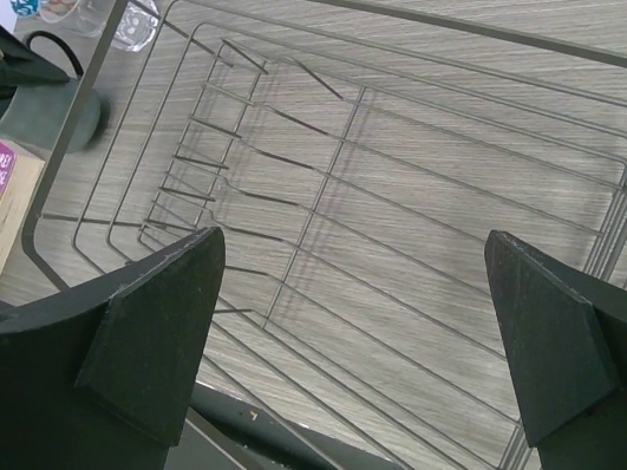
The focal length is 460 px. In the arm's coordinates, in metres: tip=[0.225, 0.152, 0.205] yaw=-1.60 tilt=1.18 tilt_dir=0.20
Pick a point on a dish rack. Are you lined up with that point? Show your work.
Dish rack: at (354, 139)
Spot straight below the gripper: (487, 274)
Gap right in the image ≈ -0.099 m
Gap up in the image ≈ 0.109 m
Image right, in the arm's axes = (cos(yaw), sin(yaw)) = (cos(-1.60), sin(-1.60)) = (-0.029, -1.000)
Image up, in the arm's axes = (-sin(yaw), cos(yaw)) = (1.000, -0.029)
Move = gap right × image right + gap up × image up = -0.099 × (-0.029, -1.000) + 0.109 × (1.000, -0.029) = (0.112, 0.096) m
New position = tip + move = (0.225, 0.152) + (0.112, 0.096) = (0.337, 0.248) m
Distance to move = √(0.112² + 0.096²) = 0.148 m
Lined up (within 0.02 m)? 0.148 ≥ 0.02, so no
